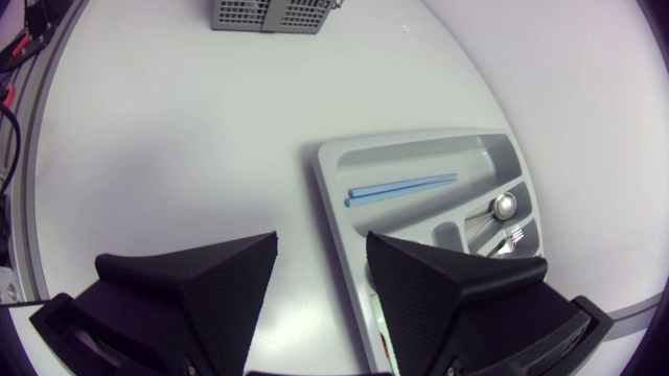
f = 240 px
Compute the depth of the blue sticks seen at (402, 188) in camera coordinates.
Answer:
238 mm
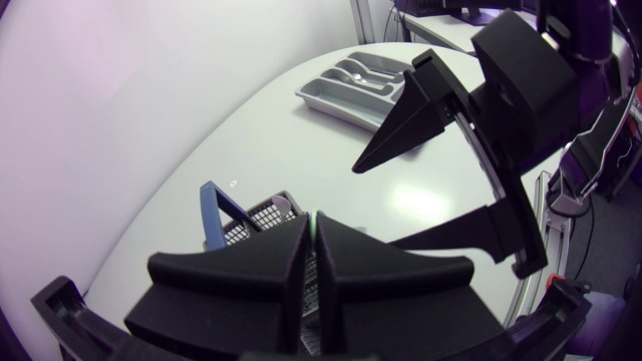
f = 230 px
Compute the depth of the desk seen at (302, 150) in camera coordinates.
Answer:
525 mm
